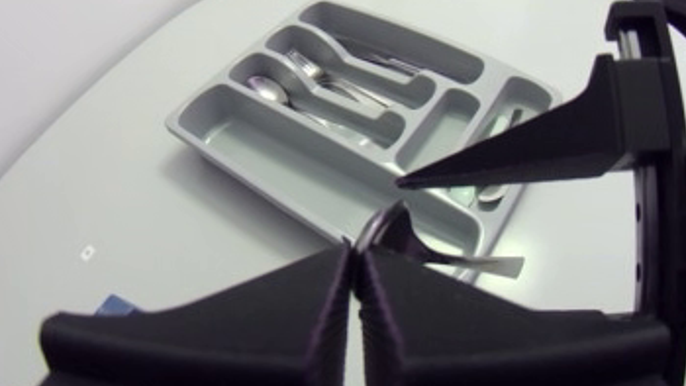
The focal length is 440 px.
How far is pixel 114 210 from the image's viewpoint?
478 millimetres

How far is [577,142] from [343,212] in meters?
0.333

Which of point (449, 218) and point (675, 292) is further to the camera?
point (449, 218)

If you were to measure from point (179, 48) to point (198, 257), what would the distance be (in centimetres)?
38.4

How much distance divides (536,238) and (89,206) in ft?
1.649

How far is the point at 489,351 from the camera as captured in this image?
42 millimetres

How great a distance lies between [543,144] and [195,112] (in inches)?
17.35

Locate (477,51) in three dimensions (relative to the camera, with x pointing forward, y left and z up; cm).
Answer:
(48.5, -15.8, 16.3)

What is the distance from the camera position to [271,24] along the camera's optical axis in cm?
65.0

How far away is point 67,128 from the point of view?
576mm

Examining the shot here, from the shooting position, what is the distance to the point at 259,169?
48.4 cm

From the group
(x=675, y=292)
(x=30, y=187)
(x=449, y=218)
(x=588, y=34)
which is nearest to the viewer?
(x=675, y=292)

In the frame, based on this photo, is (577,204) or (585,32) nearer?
(577,204)

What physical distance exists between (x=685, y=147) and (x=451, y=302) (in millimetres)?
96

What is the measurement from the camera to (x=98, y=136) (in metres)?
0.555

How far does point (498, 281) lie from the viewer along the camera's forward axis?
377 millimetres

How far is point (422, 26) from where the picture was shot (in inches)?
23.68

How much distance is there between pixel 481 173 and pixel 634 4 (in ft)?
0.263

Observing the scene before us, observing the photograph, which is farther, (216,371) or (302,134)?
(302,134)

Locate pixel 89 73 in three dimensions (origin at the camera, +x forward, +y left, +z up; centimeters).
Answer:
(63.2, 42.3, 18.5)

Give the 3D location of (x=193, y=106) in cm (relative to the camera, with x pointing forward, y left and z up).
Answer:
(48.2, 17.2, 9.5)

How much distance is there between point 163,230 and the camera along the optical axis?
45.4 centimetres

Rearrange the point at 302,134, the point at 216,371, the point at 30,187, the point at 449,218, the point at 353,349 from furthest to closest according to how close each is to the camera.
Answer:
the point at 30,187, the point at 302,134, the point at 449,218, the point at 353,349, the point at 216,371
